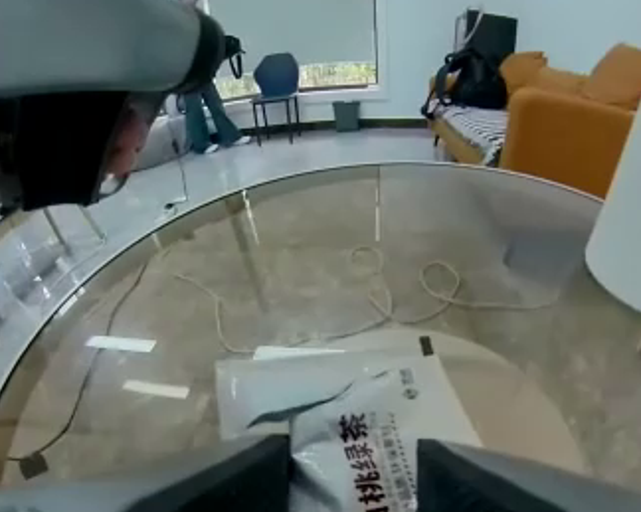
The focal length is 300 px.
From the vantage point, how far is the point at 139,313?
0.881 feet

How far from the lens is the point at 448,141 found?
4.917ft

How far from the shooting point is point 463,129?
47.04 inches

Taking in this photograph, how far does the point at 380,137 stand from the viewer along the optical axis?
2.75 metres

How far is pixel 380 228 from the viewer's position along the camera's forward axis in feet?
1.28

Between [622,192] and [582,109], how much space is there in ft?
2.59

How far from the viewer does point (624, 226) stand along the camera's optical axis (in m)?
0.14

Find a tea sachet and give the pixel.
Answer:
(311, 388)

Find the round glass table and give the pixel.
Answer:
[311, 257]

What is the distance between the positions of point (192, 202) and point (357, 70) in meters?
2.33

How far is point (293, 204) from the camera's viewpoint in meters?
0.39

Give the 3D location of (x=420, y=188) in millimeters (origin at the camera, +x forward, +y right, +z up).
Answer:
(387, 133, 93)

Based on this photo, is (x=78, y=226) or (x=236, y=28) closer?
(x=78, y=226)

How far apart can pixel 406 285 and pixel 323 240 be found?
0.12m

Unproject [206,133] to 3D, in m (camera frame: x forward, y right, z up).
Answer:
(2.734, -1.090, 1.175)

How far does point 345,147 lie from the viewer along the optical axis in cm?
250.4

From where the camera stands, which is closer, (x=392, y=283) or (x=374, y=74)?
(x=392, y=283)

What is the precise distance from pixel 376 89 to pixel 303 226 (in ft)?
10.17
